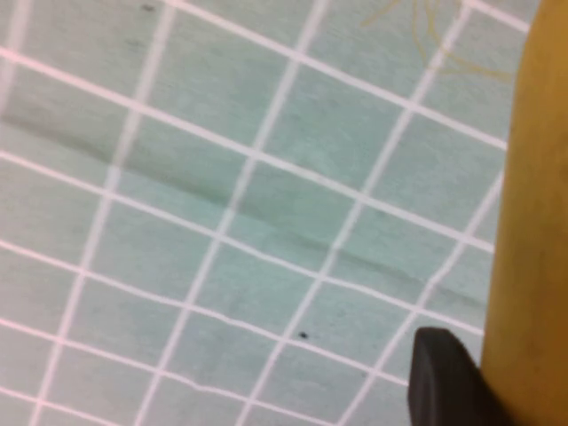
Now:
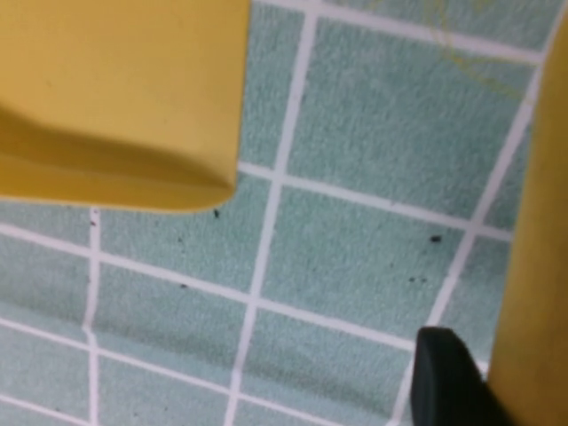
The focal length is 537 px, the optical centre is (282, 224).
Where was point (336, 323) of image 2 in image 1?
[71, 78]
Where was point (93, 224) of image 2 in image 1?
out of view
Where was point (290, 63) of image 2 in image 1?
out of view
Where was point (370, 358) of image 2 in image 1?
[98, 113]
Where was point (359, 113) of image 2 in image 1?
out of view
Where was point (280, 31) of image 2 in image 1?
out of view
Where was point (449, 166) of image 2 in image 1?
out of view
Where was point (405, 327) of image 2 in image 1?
[123, 84]
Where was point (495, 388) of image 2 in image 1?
on the gripper
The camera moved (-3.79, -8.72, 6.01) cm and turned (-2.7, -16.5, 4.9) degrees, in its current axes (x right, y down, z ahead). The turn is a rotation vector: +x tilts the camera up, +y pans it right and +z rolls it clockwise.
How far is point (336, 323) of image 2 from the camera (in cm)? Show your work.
Match in image 1: (71, 78)
Lens distortion: small
With the camera's turn undone = (71, 78) rotated by (2.7, 16.5, -4.9) degrees = (222, 73)
Disparity in y = 73 − 323 = -250 px
Pixels from centre = 73 − 224 = -151 px
Depth = (focal length × move down − pixels from centre × move ahead) / disparity = (537 × (-8.72) − (-151) × 6.01) / (-250) = (-4682.64 − (-907.51)) / (-250) = -3775.13 / (-250) = 15.1 cm
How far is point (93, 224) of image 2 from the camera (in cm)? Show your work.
Match in image 1: out of view, so can't triangulate
Depth ≈ 15.3 cm
